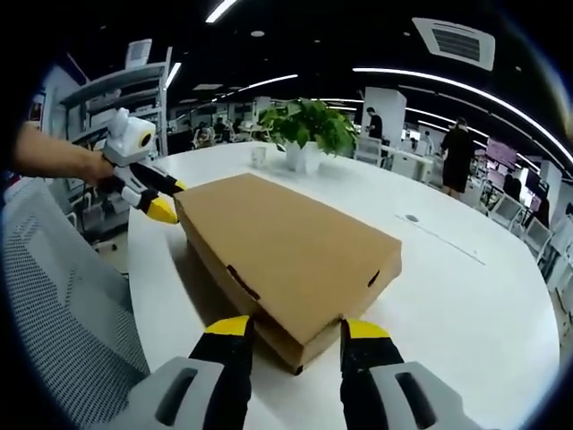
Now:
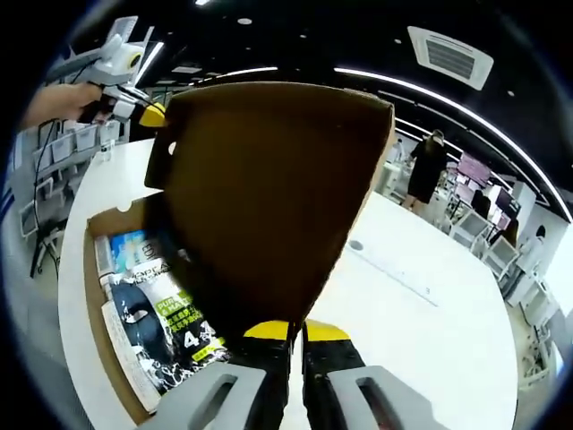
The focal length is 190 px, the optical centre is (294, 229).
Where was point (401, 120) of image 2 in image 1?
[425, 112]
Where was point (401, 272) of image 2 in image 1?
[451, 238]
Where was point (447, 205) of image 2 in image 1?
[481, 193]
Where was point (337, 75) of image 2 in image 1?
[357, 75]
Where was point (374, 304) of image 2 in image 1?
[436, 258]
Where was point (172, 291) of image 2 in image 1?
hidden
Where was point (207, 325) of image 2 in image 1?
hidden
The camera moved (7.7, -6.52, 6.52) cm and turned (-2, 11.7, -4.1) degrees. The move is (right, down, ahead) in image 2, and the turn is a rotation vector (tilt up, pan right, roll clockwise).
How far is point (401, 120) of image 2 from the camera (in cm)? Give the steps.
In image 1: (425, 112)
Lens distortion: too large to triangulate
Depth: about 465.5 cm
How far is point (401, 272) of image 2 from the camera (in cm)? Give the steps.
In image 1: (451, 238)
Lens distortion: too large to triangulate
Depth: about 38.4 cm
